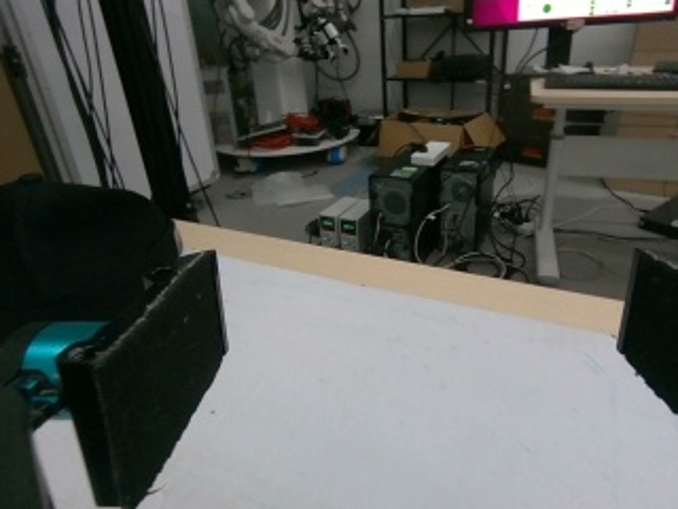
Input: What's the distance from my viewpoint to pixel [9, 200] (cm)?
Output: I'd say 37.9 cm.
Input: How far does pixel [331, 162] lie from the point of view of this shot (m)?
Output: The camera is 3.064 m from pixel [331, 162].
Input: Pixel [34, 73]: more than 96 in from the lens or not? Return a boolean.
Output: False
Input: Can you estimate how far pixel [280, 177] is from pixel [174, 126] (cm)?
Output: That's roughly 134.7 cm.
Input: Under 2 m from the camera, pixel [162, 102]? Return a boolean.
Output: True
